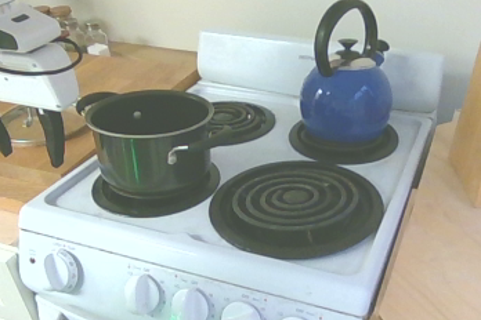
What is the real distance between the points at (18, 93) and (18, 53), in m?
0.07
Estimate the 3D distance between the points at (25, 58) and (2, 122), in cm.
16.5
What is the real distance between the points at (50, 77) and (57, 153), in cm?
13.0
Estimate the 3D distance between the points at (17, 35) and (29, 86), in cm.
7.2
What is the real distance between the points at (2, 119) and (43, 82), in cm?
14.8
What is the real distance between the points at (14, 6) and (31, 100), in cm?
11.0
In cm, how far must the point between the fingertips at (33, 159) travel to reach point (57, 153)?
5.5
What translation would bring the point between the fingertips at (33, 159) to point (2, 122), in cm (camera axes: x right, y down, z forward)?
-3.7, -5.1, -1.4
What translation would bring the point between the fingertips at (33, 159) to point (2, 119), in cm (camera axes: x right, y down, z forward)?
-3.7, -5.4, -1.4
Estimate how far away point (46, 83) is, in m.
0.64
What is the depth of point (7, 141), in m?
0.76
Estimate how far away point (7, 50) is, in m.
0.61
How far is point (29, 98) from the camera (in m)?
0.67
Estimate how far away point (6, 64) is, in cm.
65.0
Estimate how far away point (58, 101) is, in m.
0.65
